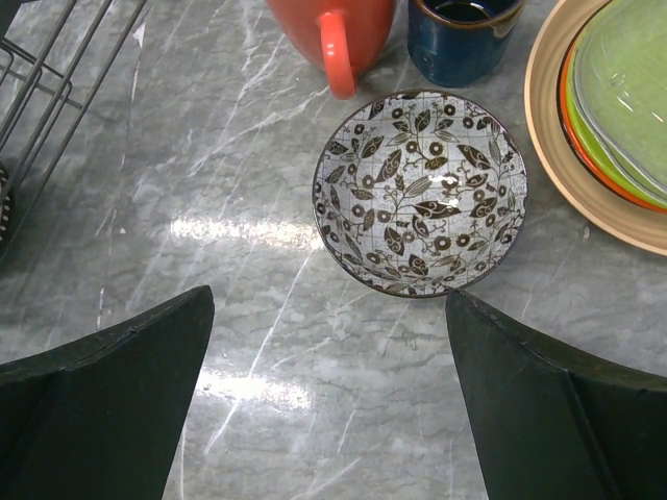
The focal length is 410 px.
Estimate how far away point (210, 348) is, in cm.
29.1
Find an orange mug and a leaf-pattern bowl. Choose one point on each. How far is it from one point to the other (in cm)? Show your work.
Orange mug: at (341, 35), depth ≈ 20.8 cm
Leaf-pattern bowl: at (420, 184), depth ≈ 27.2 cm
Difference across the image ≈ 8.5 cm
Depth difference = 27.2 − 20.8 = 6.4 cm
Distance = √(difference across the image² + depth difference²) = √(8.5² + 6.4²) = 10.6 cm
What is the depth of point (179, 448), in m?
0.287
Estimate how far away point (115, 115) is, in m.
0.323
